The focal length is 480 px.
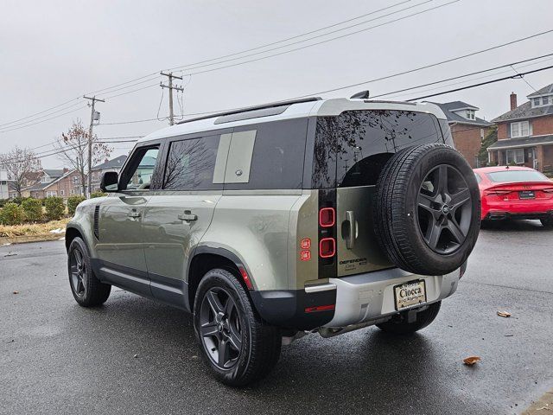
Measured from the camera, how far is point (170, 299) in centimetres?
419

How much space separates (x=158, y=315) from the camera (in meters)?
5.45

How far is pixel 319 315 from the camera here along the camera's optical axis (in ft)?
9.98

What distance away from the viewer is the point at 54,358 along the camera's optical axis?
414 cm

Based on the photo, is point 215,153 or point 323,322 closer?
point 323,322

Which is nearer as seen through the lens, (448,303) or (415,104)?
(415,104)

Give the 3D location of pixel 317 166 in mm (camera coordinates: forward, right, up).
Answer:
(3088, 265, 265)

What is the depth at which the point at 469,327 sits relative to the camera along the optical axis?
4613mm

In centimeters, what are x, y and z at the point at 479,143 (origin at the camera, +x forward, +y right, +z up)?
(5178, 2207, 689)

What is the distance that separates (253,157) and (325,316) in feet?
4.05

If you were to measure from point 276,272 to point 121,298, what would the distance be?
3.91 metres

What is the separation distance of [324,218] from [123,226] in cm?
257

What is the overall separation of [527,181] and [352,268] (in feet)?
29.1

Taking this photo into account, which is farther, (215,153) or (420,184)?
(215,153)

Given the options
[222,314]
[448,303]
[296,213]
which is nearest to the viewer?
[296,213]

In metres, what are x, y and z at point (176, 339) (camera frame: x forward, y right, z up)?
(4.56, -0.95, -1.26)

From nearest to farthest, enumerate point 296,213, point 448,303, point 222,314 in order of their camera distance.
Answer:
point 296,213
point 222,314
point 448,303

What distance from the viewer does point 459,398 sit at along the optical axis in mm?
3174

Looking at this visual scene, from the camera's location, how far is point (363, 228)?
3236 millimetres

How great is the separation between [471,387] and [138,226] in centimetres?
314

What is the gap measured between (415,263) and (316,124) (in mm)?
1095

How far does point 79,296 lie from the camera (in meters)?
5.91

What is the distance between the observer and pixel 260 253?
3164 millimetres
